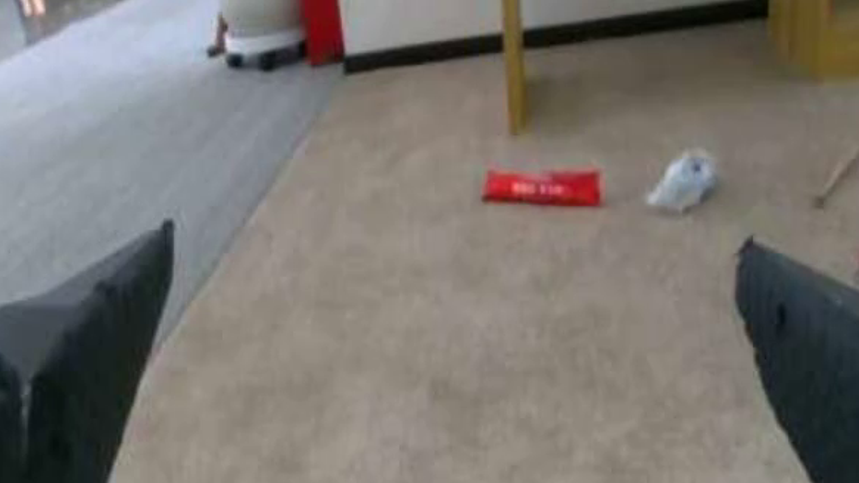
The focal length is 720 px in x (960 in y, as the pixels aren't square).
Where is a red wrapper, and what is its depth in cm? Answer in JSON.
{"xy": [544, 189], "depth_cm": 131.4}
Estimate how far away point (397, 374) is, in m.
1.001
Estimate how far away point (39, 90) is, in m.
2.897
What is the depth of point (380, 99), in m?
2.014
